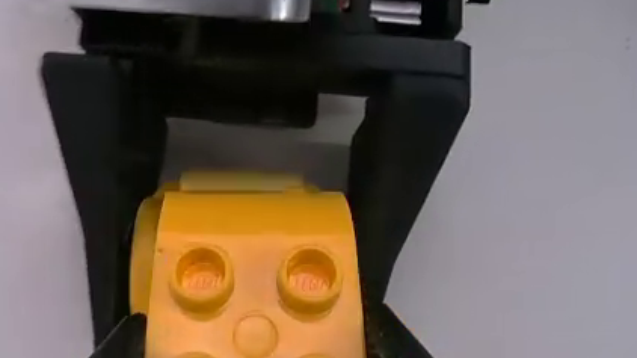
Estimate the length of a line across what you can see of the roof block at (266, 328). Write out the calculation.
Real size ~ 3.2 cm
Endpoints: (145, 328), (364, 328)
Size in pixels = 364 - 145 = 219 px
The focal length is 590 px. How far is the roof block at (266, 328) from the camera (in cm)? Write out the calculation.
Depth = focal length * real size / size in pixels = 590 * 3.2 / 219 = 8.6 cm
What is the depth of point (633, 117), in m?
0.222
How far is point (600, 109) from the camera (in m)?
0.224
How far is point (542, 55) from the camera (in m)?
0.241
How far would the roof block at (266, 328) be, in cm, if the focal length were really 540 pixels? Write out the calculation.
Depth = focal length * real size / size in pixels = 540 * 3.2 / 219 = 7.9 cm
